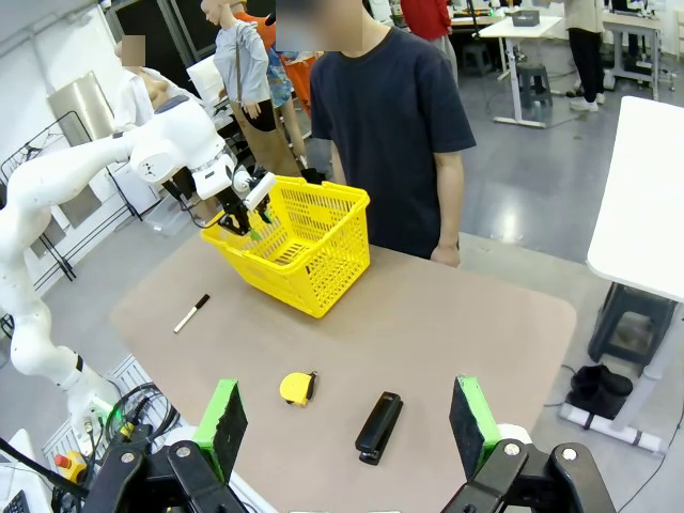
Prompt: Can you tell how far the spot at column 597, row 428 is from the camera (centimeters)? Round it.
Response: about 107 centimeters

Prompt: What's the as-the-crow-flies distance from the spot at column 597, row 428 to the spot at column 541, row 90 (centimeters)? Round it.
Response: about 298 centimeters

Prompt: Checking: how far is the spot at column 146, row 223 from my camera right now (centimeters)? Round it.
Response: about 373 centimeters

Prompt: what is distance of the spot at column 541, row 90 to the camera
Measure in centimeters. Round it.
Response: about 291 centimeters

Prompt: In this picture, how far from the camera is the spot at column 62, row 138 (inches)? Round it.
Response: about 125 inches

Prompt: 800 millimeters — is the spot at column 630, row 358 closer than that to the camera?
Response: no

